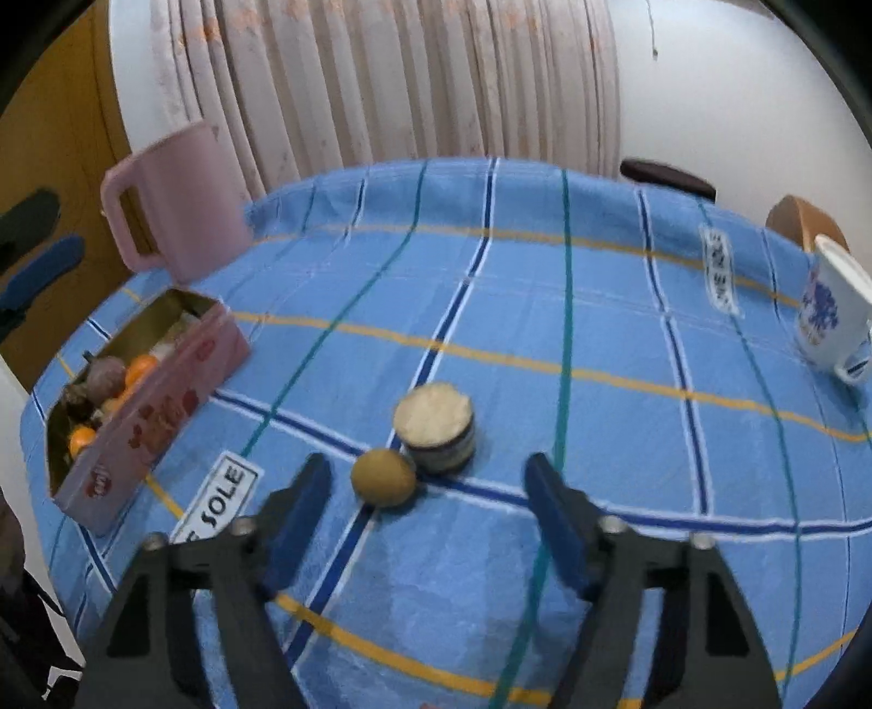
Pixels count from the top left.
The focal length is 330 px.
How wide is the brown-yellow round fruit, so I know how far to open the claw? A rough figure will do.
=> 27 mm.
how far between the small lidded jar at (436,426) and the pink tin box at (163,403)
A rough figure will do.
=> 181 mm.
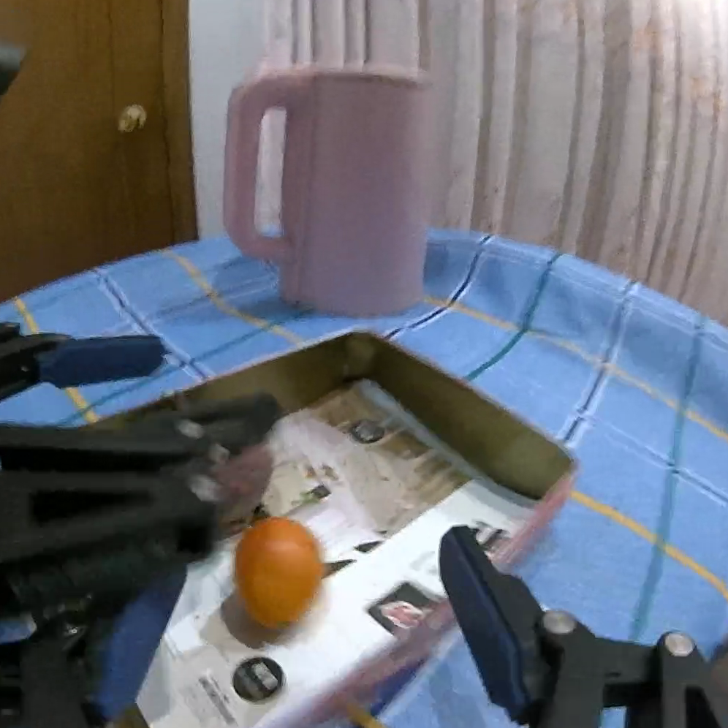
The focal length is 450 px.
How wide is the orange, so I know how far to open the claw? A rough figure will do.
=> 33 mm.
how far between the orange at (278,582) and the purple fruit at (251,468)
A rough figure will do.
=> 50 mm.
